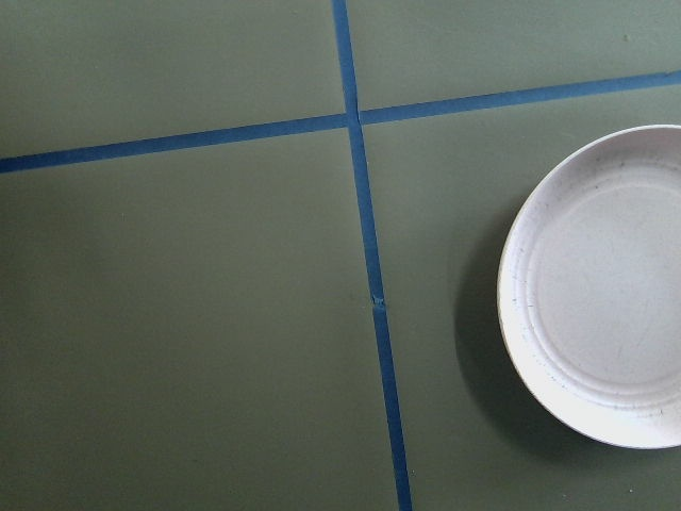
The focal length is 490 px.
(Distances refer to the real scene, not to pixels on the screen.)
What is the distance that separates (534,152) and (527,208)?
0.052 meters

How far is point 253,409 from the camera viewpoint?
0.365 meters

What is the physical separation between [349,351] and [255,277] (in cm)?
8.8

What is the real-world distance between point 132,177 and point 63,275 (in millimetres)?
86

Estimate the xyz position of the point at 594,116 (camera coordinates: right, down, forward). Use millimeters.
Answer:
(188, -105, 367)

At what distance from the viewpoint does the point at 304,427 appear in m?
0.367

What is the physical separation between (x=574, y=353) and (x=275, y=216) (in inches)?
9.57

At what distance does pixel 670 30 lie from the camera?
0.364 metres

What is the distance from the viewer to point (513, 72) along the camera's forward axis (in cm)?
36.1

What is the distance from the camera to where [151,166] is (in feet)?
1.161

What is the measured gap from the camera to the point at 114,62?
0.350 metres

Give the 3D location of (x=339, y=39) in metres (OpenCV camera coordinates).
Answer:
(-0.001, -0.156, 0.354)

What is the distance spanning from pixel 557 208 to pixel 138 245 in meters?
0.301

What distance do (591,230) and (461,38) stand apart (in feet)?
0.555

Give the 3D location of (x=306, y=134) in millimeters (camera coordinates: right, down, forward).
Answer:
(-25, -89, 357)

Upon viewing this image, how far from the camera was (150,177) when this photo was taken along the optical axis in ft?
1.162

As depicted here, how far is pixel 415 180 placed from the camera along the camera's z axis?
36.2 cm

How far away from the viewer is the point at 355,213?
36.1 cm
